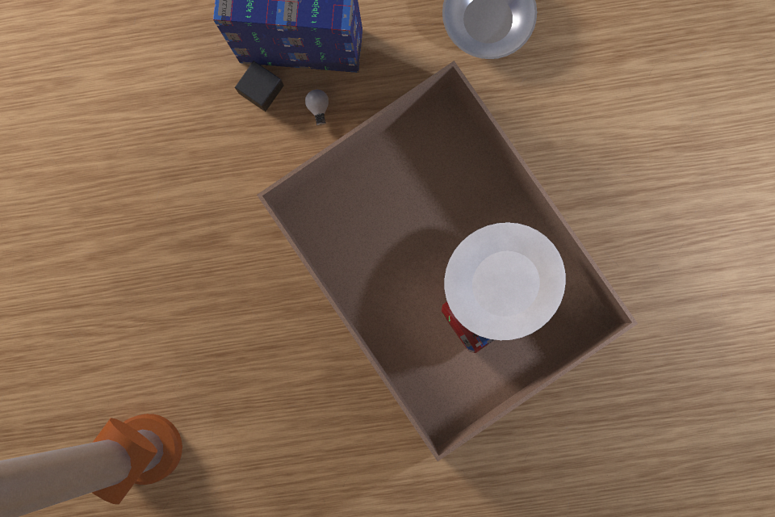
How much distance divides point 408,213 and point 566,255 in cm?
21.9

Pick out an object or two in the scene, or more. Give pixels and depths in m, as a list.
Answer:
- bulb (317, 105): 1.633 m
- box (293, 32): 1.474 m

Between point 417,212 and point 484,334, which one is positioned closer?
point 484,334

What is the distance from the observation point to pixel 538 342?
1630 millimetres

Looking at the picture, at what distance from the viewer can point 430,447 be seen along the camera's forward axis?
4.947ft

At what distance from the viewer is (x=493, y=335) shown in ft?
5.013

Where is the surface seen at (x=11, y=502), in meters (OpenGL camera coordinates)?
(-0.317, -0.206, -1.035)

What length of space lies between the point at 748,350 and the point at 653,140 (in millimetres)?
307

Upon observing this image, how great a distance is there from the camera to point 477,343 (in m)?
1.569

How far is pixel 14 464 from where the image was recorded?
1.079 metres

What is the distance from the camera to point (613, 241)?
1641 mm

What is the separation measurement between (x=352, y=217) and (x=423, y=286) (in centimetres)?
13.3

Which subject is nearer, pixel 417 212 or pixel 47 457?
pixel 47 457

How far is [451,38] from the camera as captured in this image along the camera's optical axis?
1.627 meters

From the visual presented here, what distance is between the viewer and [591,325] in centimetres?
163.0

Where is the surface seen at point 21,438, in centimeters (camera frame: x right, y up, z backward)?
(-49.0, -24.0, -163.9)

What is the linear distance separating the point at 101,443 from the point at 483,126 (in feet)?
2.087

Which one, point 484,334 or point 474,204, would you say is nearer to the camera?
point 484,334
